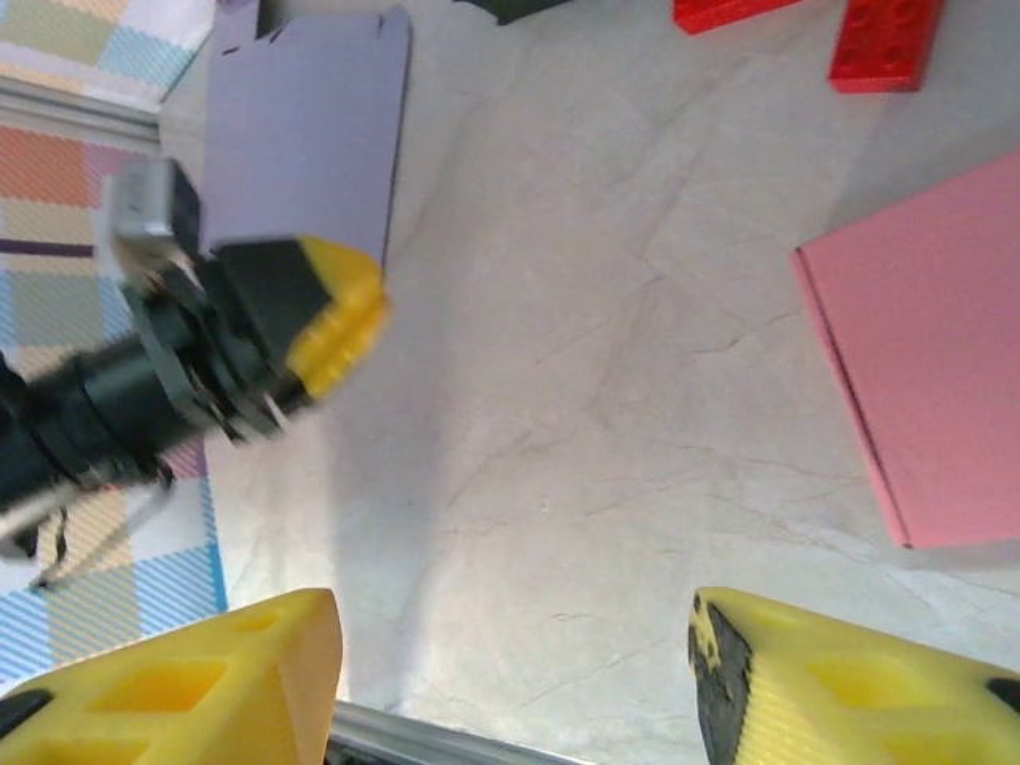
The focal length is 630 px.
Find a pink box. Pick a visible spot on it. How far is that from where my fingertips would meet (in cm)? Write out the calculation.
Where the fingertips would meet: pixel (512, 621), depth: about 9.3 cm
Pink box: pixel (912, 290), depth: about 23.7 cm
Forward = object depth - fingertip depth = 23.7 - 9.3 = 14.4 cm
Right of the fingertips: about 15.5 cm
Down from the fingertips: about -7.1 cm
Total distance = sqrt(forward^2 + right^2 + down^2) = sqrt(14.4^2 + 15.5^2 + (-7.1)^2) = 22.3 cm
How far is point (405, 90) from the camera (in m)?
0.467
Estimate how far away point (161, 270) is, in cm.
25.4
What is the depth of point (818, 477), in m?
0.289
